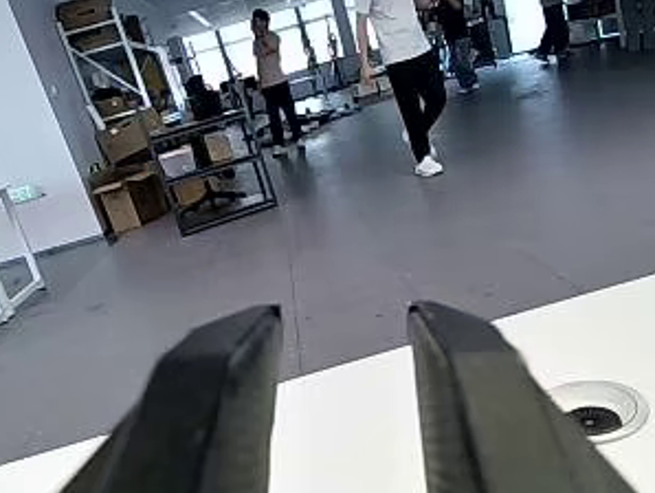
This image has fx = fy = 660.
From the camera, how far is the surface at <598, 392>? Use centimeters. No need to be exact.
39
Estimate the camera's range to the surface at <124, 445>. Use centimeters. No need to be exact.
7
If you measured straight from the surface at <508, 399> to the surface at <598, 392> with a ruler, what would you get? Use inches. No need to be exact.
14
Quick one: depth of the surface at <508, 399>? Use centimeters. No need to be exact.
7
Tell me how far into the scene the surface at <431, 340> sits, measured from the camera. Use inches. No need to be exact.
3
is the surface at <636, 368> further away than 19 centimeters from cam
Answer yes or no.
Yes
